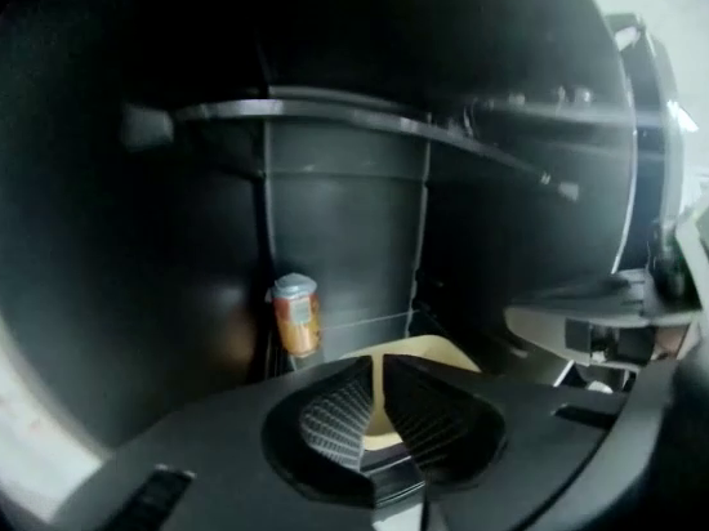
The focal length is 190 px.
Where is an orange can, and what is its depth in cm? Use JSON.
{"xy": [295, 315], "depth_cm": 24.2}
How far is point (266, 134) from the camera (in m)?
0.241
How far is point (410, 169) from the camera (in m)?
0.335
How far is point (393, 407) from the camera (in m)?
0.092
